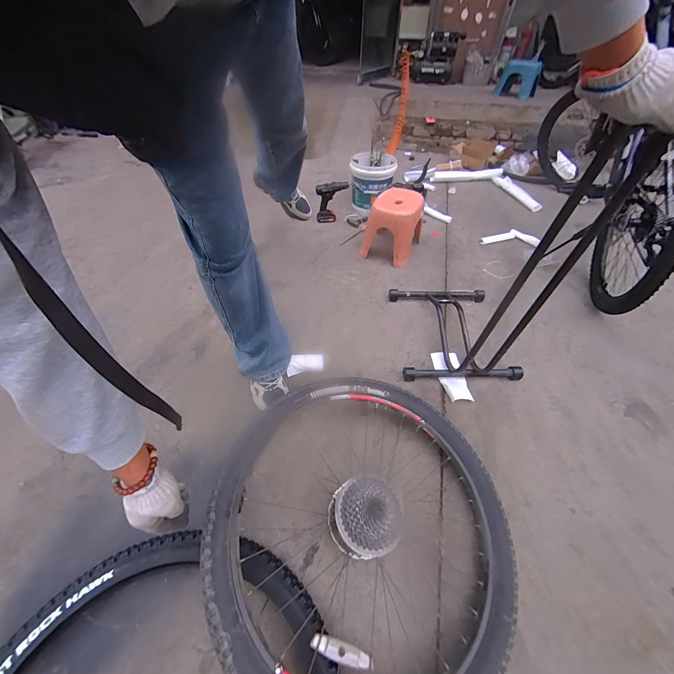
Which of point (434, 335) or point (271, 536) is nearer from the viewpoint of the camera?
point (271, 536)

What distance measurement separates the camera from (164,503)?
1.542ft

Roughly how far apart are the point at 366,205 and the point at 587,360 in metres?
1.318

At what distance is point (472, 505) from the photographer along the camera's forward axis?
713 mm

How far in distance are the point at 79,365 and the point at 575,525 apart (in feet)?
3.424

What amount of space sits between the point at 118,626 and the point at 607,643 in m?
0.980

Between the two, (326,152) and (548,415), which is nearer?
(548,415)

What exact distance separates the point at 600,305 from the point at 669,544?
0.856m

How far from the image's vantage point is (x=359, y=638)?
57.5 cm

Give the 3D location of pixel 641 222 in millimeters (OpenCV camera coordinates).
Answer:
(1111, -416, 1050)

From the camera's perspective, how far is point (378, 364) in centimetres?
101.0

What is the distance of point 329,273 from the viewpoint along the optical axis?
1347mm

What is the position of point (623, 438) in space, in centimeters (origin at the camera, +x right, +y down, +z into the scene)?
(84.7, 30.0, 85.2)

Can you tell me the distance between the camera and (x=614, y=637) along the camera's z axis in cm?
58.4

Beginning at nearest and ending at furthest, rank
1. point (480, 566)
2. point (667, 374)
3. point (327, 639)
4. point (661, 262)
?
point (327, 639) → point (480, 566) → point (661, 262) → point (667, 374)

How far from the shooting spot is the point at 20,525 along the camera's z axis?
69.0 centimetres

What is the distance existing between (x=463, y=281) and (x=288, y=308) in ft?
2.679

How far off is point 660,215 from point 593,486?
929mm

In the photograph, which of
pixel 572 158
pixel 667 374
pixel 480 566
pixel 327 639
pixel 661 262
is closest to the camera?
pixel 327 639

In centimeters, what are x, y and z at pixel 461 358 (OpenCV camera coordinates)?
(44.7, 7.8, 103.2)

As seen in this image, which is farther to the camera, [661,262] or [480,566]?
[661,262]

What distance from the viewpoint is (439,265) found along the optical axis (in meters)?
1.414

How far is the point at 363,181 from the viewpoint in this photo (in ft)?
5.320
